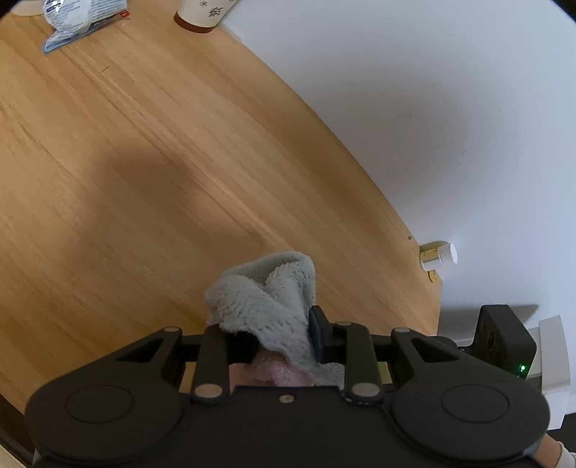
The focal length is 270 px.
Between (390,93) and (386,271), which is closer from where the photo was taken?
(390,93)

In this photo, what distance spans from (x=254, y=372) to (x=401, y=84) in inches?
14.91

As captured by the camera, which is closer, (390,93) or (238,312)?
(238,312)

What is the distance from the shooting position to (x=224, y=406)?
5.4 cm

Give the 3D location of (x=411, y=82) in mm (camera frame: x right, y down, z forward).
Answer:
(166, -223, 291)

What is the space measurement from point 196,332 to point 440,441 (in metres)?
0.196

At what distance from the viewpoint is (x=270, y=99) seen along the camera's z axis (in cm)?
33.1

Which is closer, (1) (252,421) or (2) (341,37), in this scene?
(1) (252,421)

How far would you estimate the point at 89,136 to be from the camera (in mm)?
172

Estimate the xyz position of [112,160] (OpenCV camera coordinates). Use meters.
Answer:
(-0.152, -0.074, 0.184)

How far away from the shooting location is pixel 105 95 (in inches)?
7.27

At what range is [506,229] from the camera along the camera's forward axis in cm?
37.6

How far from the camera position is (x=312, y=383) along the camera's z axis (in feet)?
0.323

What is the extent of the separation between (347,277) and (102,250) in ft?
0.900

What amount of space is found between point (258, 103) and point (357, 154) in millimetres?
187

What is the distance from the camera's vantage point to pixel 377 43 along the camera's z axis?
0.877 ft

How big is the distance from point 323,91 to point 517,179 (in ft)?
1.120

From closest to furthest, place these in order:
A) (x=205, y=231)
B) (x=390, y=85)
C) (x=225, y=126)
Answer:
(x=205, y=231)
(x=225, y=126)
(x=390, y=85)

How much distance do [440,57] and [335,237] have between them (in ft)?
0.943

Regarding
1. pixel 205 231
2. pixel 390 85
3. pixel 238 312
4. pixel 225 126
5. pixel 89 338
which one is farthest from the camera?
pixel 390 85

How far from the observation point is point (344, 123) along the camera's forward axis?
38.3 centimetres

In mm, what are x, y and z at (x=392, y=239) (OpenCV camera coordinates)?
(174, -12, 434)

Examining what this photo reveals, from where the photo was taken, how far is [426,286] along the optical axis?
18.89 inches
